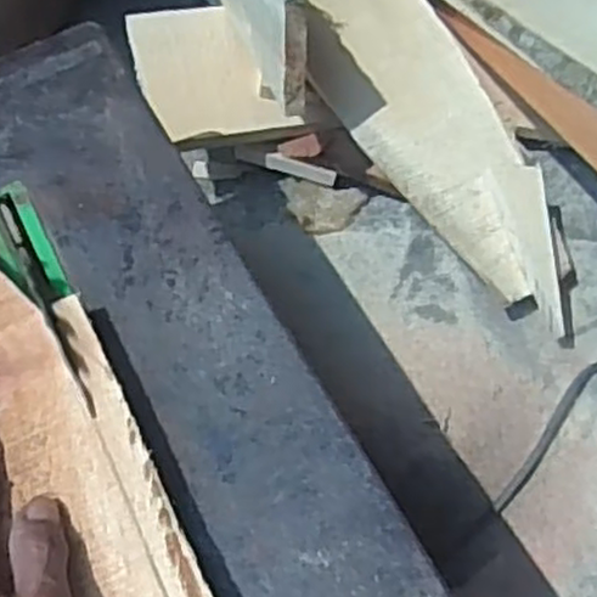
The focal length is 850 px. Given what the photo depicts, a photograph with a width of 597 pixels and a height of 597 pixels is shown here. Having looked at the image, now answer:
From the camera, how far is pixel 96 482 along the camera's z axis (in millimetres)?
423

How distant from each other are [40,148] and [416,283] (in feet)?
1.16

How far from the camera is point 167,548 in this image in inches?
15.86

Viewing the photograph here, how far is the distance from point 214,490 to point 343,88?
44.4cm

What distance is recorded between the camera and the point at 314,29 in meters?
0.78

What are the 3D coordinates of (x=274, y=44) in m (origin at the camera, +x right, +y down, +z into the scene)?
(-0.019, -0.199, 0.672)

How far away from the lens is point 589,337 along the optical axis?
0.73m

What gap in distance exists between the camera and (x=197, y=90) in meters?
0.79

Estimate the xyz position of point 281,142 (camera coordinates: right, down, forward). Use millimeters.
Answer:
(-15, -146, 804)

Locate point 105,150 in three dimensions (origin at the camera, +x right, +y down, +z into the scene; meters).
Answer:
(-0.127, -0.097, 0.566)

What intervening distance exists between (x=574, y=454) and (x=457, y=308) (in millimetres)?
161

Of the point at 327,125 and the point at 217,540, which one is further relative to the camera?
the point at 327,125

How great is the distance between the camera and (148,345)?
0.49 metres

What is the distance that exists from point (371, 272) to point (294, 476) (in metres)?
0.37

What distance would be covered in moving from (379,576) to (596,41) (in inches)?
20.46

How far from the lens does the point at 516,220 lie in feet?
2.38

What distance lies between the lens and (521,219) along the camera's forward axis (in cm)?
72.3

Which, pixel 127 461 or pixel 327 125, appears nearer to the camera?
pixel 127 461

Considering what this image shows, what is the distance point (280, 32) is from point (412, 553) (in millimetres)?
414

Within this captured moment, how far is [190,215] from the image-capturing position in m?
0.53
